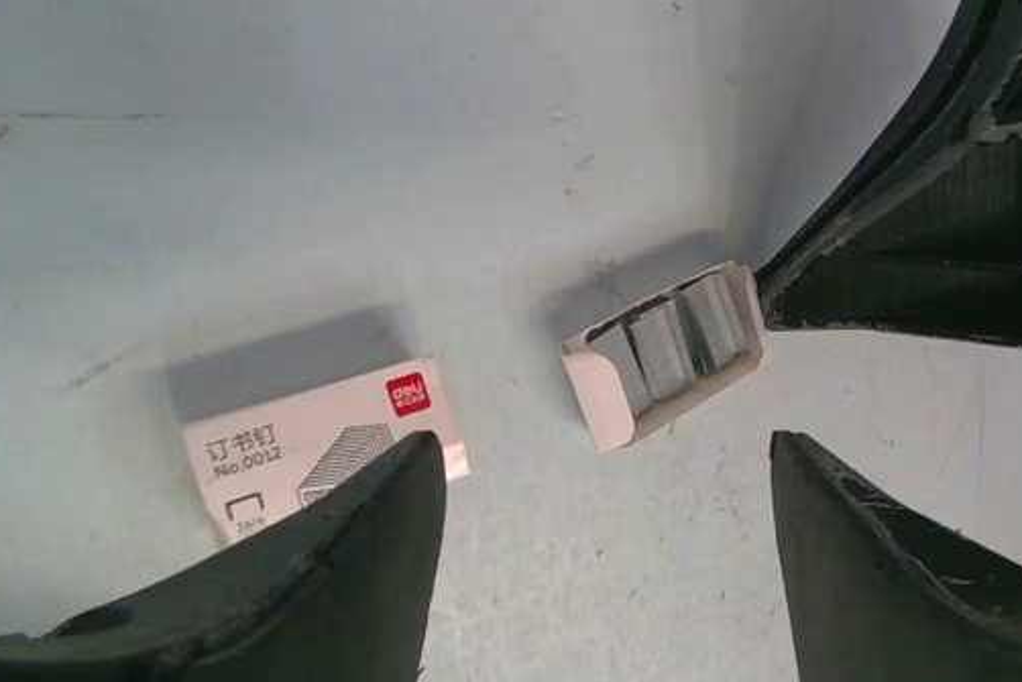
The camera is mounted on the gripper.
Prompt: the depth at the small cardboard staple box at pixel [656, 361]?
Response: 23.6 cm.

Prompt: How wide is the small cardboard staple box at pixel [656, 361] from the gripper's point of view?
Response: Somewhere near 3.4 cm.

